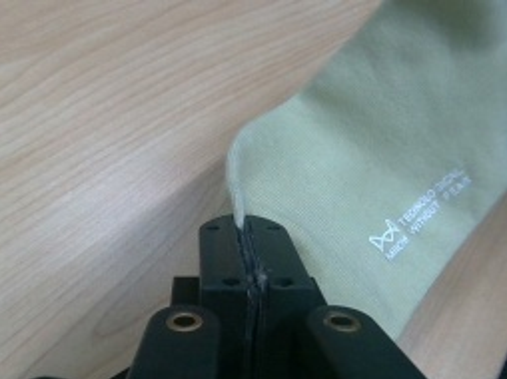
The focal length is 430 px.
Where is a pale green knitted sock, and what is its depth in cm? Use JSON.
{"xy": [382, 162], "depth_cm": 15.9}
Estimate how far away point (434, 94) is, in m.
0.16
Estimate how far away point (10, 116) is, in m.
0.19
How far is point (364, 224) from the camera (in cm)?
14.4
